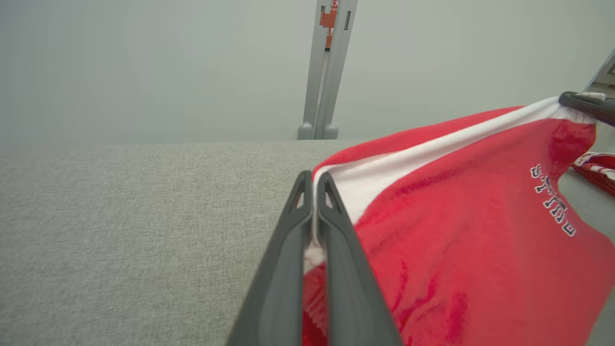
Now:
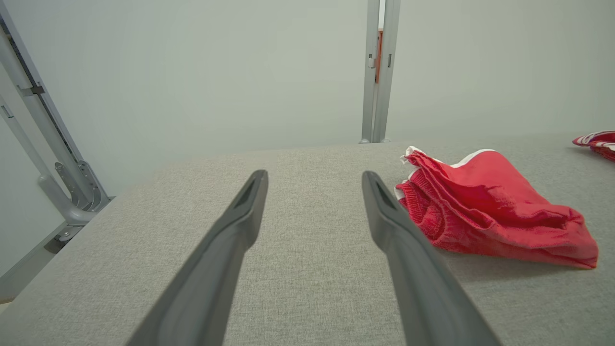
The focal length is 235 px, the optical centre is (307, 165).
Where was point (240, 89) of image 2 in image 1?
[117, 30]
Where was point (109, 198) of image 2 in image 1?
out of view
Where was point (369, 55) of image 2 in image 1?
[321, 8]
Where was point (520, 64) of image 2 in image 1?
[484, 50]
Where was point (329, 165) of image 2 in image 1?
[254, 195]
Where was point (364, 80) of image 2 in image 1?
[312, 43]
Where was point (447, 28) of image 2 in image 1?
out of view
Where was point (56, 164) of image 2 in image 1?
out of view
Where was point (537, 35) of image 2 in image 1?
[507, 19]
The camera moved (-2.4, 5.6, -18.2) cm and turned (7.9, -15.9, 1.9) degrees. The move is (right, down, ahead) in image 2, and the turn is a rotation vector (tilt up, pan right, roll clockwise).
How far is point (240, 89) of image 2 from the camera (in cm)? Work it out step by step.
In image 1: (117, 30)
Lens distortion: too large to triangulate
Depth by eye ≈ 70.1 cm
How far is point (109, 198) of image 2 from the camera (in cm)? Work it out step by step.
In image 1: out of view, so can't triangulate
Depth by eye ≈ 88.3 cm
